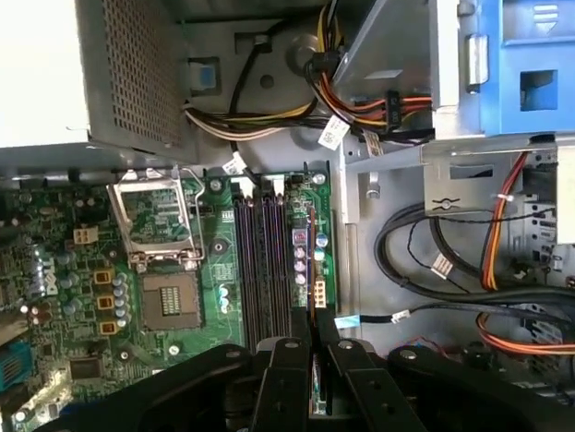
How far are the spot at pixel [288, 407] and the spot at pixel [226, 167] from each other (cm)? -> 20 centimetres
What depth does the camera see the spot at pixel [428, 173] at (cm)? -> 21 centimetres
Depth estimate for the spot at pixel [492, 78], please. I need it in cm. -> 10 centimetres
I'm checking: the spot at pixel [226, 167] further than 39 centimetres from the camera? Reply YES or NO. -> NO
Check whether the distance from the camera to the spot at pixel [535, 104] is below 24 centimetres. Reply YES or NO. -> YES
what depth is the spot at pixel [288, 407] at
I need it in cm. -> 8 centimetres
